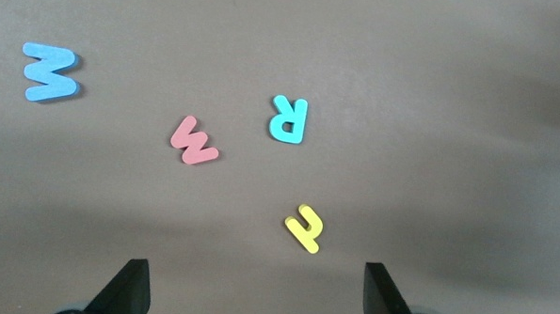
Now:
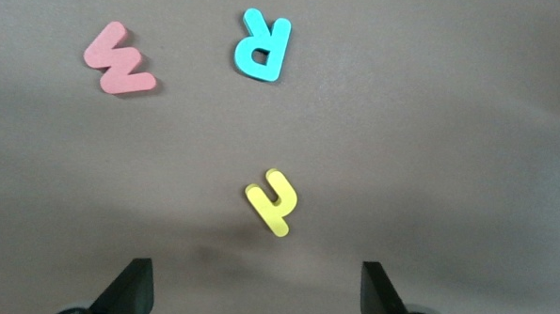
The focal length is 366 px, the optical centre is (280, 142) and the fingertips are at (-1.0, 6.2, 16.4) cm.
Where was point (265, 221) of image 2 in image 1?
[301, 243]
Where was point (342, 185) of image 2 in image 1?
[355, 211]
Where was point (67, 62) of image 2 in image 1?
[158, 145]
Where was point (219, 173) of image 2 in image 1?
[265, 211]
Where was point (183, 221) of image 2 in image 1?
[242, 248]
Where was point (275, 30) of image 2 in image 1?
[296, 108]
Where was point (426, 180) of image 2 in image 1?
[420, 201]
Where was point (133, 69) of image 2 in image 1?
[203, 146]
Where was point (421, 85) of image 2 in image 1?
[406, 131]
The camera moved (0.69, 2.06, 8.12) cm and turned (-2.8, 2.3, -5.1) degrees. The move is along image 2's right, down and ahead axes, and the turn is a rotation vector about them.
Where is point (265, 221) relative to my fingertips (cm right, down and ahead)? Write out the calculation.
Same point in image 1: (301, 243)
Lens distortion: small
Corrected for the turn = (301, 243) rotated by (2.8, -2.3, 5.1) degrees = (278, 225)
Shift in x = 278 - 265 = 13 px
Pixels from centre = 278 - 280 = -2 px
Depth = (focal length * move right - pixels from centre * move ahead) / shift = (366 * 0.69 - (-2) * 8.12) / 13 = (252.54 - (-16.24)) / 13 = 268.78 / 13 = 20.7 cm
Right of the camera = (x - centre x) * depth / focal length = (265 - 280) * 20.7 / 366 = -0.8 cm
Down from the camera = (y - centre y) * depth / focal length = (221 - 142) * 20.7 / 366 = 4.5 cm
From the fingertips = (right, down, depth) - fingertips = (-0.8, 4.5, 20.7) - (-1.0, 6.2, 16.4) = (0.2, -1.7, 4.3) cm
Between the fingers? no
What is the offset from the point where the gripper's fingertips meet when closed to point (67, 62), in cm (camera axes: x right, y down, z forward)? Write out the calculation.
Same point in image 1: (158, 145)
Lens distortion: small
Corrected for the turn = (158, 145) rotated by (2.8, -2.3, 5.1) degrees = (142, 115)
Shift in x = 142 - 67 = 75 px
Pixels from centre = 142 - 280 = -138 px
Depth = (focal length * move right - pixels from centre * move ahead) / shift = (366 * 0.69 - (-138) * 8.12) / 75 = (252.54 - (-1120.56)) / 75 = 1373.1 / 75 = 18.3 cm
Right of the camera ≈ -10.8 cm
Down from the camera ≈ -4.0 cm
From the fingertips = (right, down, depth) - fingertips = (-10.8, -4.0, 18.3) - (-1.0, 6.2, 16.4) = (-9.8, -10.2, 1.9) cm
Between the fingers? no
